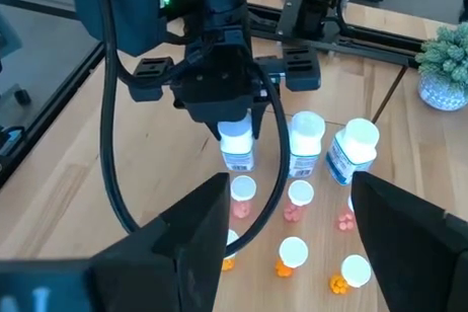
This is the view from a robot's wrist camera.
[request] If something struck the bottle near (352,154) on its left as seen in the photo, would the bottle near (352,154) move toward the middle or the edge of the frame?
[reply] the edge
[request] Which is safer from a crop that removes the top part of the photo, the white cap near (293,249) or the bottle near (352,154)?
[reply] the white cap
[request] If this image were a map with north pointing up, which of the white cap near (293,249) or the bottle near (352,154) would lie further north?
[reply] the bottle
